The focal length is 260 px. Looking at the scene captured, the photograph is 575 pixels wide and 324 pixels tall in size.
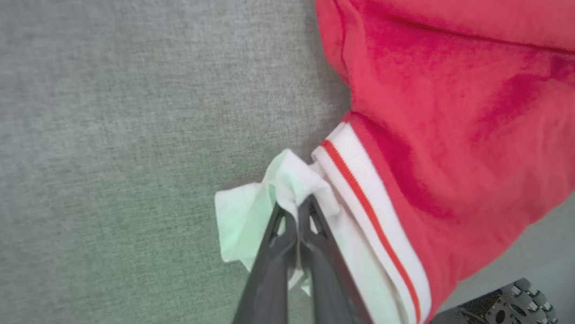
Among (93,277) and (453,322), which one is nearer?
(93,277)

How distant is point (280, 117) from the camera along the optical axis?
0.405ft

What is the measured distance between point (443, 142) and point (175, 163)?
0.447 ft

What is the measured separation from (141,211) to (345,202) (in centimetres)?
9.1

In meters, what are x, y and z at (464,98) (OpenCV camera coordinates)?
(0.099, -0.036, 0.142)

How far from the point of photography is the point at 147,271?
0.12 meters

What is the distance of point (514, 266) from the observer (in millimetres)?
187

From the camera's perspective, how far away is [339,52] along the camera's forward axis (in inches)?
4.71

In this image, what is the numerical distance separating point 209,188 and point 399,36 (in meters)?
0.12

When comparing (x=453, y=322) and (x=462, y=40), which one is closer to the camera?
(x=462, y=40)

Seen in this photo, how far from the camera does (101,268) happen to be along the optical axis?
4.63 inches

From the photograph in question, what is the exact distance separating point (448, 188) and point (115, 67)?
0.17 m

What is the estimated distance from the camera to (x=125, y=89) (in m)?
0.11

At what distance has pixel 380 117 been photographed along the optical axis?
123 millimetres

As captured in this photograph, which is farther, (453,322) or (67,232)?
(453,322)

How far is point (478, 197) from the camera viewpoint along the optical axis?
0.454 ft

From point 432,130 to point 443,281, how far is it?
3.27 inches

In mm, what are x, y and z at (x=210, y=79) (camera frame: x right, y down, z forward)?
(-34, -36, 117)

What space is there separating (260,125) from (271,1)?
56 mm

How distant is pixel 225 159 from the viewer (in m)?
0.12

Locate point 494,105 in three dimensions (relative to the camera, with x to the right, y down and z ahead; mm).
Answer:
(120, -33, 145)
